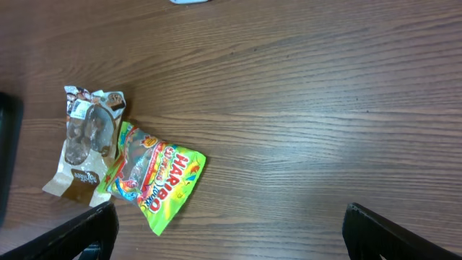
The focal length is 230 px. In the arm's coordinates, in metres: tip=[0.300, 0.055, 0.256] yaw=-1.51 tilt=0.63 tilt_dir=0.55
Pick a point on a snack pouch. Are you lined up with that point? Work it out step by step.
Snack pouch: at (153, 174)
Where the gripper would land if lowered straight down: (288, 172)
Gap right in the picture ≈ -0.222 m
Gap up in the picture ≈ -0.008 m
Picture right, in the arm's axes = (cos(yaw), sin(yaw)) = (cos(-1.51), sin(-1.51)) = (0.061, -0.998)
Picture up, in the arm's axes = (-sin(yaw), cos(yaw)) = (0.998, 0.061)
Move = gap right × picture right + gap up × picture up = -0.222 × (0.061, -0.998) + (-0.008) × (0.998, 0.061) = (-0.022, 0.221) m
Target = tip + move = (0.300, 0.055) + (-0.022, 0.221) = (0.278, 0.276) m
Length of the move = √((-0.022)² + 0.221²) = 0.222 m
Lined up (within 0.02 m)? 0.222 ≥ 0.02, so no
